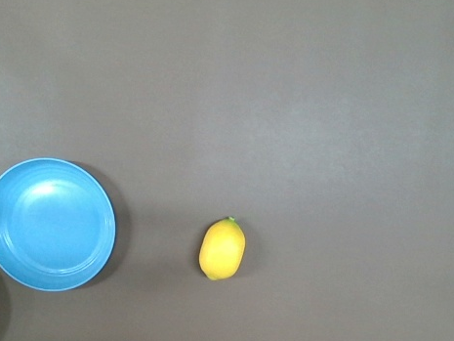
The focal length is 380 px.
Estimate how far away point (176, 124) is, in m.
0.561
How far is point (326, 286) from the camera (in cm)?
58.3
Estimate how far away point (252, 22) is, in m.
0.540
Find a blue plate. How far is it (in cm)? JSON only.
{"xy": [48, 225], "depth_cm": 57.7}
